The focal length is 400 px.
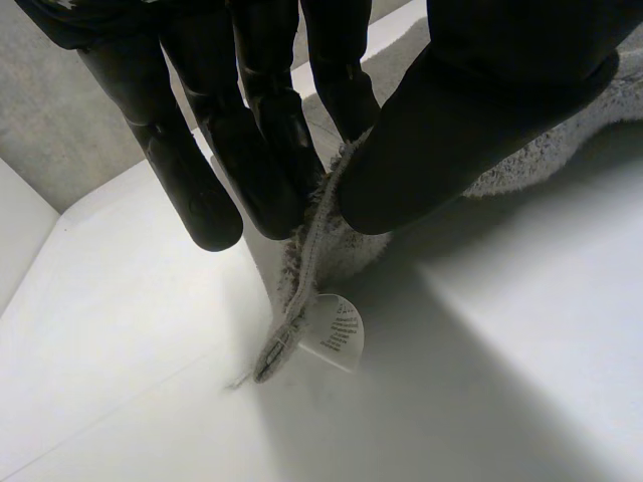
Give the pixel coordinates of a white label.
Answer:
[334,334]

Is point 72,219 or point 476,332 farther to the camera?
point 72,219

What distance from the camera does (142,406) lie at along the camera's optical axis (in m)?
0.201

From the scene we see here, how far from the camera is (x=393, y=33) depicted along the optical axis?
0.565m

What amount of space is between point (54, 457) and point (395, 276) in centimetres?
19.8

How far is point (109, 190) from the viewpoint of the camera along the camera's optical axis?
1.988ft

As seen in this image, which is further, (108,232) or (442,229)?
(108,232)

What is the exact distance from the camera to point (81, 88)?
0.592 meters

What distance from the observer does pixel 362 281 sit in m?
0.196

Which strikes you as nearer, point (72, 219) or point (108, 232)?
point (108, 232)

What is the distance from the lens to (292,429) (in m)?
0.154

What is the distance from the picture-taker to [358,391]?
0.154 metres

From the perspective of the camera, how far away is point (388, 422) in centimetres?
13.9

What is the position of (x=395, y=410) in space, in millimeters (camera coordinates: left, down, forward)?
(-26, 60, 141)

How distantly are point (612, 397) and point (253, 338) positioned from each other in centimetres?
14.9

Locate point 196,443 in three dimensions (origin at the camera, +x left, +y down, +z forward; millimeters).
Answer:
(54, 86, 169)

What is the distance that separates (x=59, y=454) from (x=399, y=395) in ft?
0.597

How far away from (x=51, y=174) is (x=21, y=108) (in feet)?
0.335
